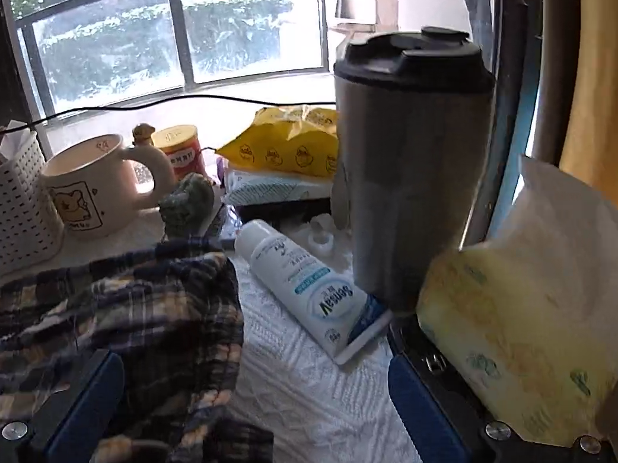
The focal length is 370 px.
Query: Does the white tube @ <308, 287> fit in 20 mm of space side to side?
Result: No.
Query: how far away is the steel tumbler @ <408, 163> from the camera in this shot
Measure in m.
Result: 0.157 m.
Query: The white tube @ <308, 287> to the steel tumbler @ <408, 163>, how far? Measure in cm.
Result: 10.4 cm.
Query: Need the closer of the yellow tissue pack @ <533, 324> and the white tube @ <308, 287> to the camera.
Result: The yellow tissue pack.
